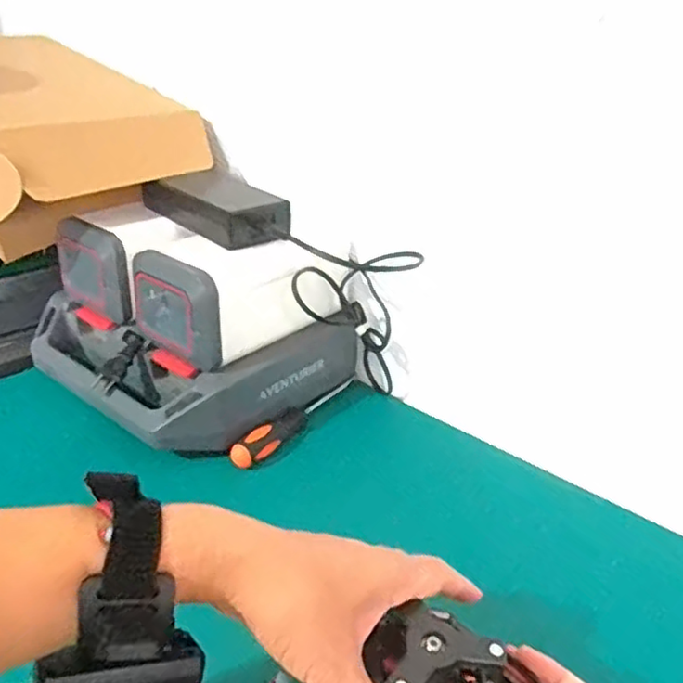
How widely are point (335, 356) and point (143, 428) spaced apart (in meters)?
0.21

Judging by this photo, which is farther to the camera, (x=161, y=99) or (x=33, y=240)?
(x=161, y=99)

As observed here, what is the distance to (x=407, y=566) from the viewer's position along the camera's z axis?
0.33 metres

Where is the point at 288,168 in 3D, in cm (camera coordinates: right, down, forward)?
(-12.2, -39.6, 149.7)

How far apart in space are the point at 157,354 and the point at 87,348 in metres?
0.11

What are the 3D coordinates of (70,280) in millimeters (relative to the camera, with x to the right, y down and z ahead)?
(-284, -64, 684)

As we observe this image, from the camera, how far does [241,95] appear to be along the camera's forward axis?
1.44 m

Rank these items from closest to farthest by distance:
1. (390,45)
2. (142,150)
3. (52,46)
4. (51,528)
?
1. (51,528)
2. (142,150)
3. (52,46)
4. (390,45)

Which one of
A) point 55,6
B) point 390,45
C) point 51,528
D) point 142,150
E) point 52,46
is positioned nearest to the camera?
point 51,528

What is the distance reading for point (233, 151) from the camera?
4.474ft

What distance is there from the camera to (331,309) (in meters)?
0.67

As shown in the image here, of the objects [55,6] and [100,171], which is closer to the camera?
[100,171]

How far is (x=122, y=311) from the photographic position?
2.120 feet

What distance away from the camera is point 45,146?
61.8cm

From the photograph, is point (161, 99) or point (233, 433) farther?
point (161, 99)

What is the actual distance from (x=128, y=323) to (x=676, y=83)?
3.816 feet

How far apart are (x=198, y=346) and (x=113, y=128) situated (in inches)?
9.86

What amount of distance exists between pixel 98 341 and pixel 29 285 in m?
0.15

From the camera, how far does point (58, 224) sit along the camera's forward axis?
0.66m

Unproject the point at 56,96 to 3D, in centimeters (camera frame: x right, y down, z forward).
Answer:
(-32.3, -27.8, 74.0)

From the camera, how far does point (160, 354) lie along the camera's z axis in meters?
0.64

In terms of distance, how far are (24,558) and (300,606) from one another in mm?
109

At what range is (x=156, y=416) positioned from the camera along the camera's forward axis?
57.4 centimetres
